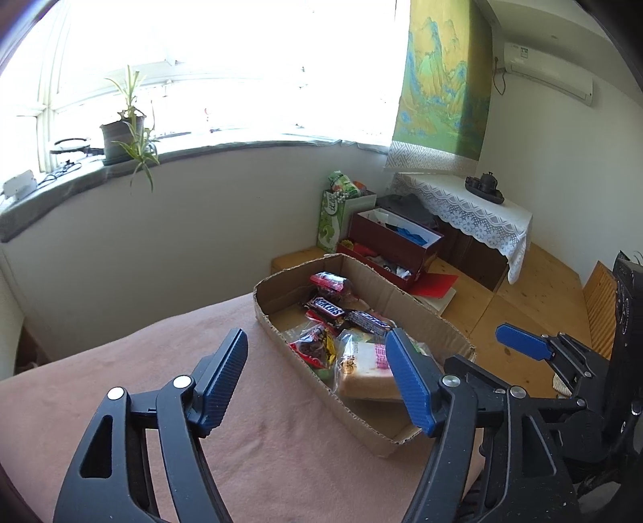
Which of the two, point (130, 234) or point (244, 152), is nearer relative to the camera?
point (130, 234)

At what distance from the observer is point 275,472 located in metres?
0.174

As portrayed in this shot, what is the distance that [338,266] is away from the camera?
0.393m

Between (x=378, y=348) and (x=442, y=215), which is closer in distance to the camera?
(x=378, y=348)

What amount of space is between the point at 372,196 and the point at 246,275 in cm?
57.1

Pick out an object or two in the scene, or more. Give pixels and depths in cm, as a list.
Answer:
- pink blanket (121,362): 23.7 cm

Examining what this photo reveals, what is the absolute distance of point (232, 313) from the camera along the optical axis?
0.343 meters

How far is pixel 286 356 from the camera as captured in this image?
0.904 feet

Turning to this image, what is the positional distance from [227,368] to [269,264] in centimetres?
84.4

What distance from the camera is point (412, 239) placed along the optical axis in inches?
33.34

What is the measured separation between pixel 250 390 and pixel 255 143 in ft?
2.123

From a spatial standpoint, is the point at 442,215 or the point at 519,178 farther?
the point at 519,178

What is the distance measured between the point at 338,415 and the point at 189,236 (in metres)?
0.637

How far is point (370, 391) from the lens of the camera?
0.675 ft

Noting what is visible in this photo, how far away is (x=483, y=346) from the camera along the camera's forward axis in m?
0.632

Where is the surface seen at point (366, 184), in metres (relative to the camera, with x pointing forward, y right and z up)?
(1.029, 0.216, 0.364)

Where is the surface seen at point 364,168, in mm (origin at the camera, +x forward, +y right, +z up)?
(971, 199, 419)

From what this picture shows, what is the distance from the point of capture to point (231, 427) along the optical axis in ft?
0.683
